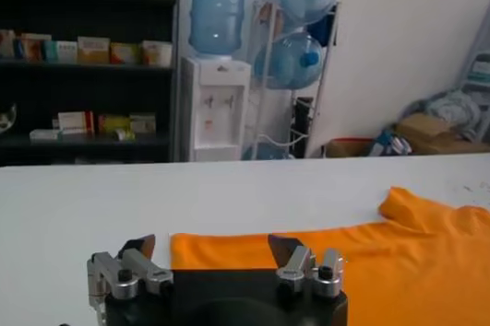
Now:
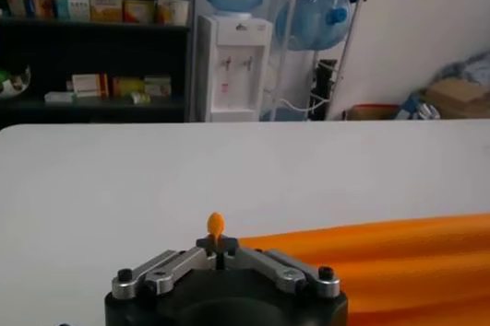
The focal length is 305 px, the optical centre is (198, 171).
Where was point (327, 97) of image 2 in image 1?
[305, 132]
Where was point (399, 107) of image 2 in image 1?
[373, 140]
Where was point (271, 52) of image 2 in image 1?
[251, 92]
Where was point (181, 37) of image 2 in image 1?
[165, 77]
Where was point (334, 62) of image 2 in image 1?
[311, 99]
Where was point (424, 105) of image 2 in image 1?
[396, 139]
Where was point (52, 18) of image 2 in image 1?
[40, 60]
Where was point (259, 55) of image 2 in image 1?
[240, 94]
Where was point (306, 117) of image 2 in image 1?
[288, 152]
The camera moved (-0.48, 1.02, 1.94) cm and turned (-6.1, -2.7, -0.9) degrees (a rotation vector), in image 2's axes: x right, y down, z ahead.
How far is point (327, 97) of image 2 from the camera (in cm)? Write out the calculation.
In image 1: (305, 132)
Lens distortion: small
Without the rotation = (305, 132) rotated by (6.1, 2.7, 0.9) degrees = (325, 99)
Shift in x = 325 − 327 = -2 px, too small to triangulate
Estimated depth ≈ 176.8 cm
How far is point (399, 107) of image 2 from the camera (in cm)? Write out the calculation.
In image 1: (373, 140)
Lens distortion: small
Without the rotation = (373, 140) rotated by (6.1, 2.7, 0.9) degrees = (397, 108)
Shift in x = 397 − 399 = -2 px, too small to triangulate
Estimated depth ≈ 204.0 cm
